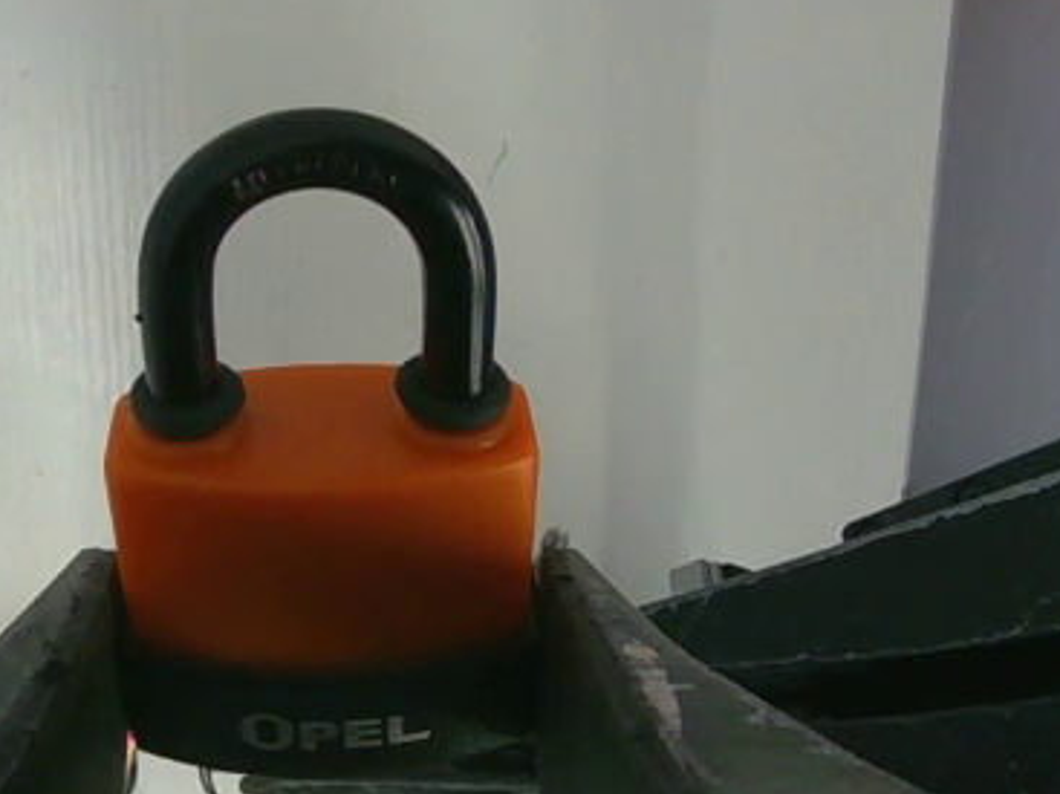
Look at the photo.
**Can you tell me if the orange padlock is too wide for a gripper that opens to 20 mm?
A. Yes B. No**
A.

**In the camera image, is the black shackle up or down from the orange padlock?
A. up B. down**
A.

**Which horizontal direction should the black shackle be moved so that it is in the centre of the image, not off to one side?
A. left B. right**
B.

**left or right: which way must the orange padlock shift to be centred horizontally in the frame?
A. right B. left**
A.

